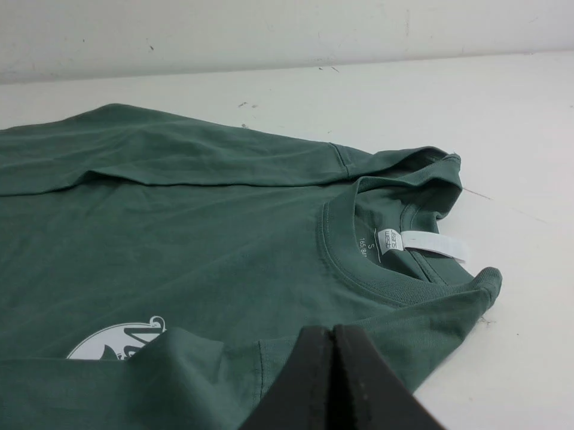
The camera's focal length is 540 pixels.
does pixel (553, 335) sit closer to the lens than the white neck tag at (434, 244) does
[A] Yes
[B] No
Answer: [A]
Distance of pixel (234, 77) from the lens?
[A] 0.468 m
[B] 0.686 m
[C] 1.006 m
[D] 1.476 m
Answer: [B]
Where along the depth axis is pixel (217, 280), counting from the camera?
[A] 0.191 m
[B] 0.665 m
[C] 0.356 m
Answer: [C]
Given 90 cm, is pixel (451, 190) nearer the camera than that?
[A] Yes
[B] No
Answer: [A]
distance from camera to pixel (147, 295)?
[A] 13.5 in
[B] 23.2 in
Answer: [A]
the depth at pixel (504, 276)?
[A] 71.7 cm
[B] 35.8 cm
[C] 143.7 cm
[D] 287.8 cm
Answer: [B]
